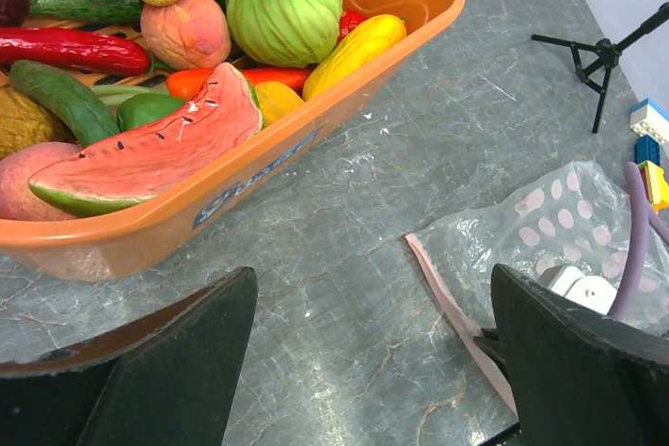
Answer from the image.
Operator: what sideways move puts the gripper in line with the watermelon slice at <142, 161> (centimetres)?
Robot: Roughly 12.6 cm left for the watermelon slice at <142, 161>.
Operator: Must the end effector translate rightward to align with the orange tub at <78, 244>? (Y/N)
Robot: N
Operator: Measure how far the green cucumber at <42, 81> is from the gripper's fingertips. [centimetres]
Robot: I'd put it at 25.1 cm.
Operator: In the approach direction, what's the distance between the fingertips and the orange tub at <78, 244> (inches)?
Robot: 0.4 in more.
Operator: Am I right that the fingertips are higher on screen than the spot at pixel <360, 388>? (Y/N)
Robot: Y.
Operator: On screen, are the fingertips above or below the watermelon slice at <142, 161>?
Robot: The fingertips appear below the watermelon slice at <142, 161> in the picture.
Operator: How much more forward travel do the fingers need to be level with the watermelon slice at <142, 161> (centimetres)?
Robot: Roughly 8.6 cm.
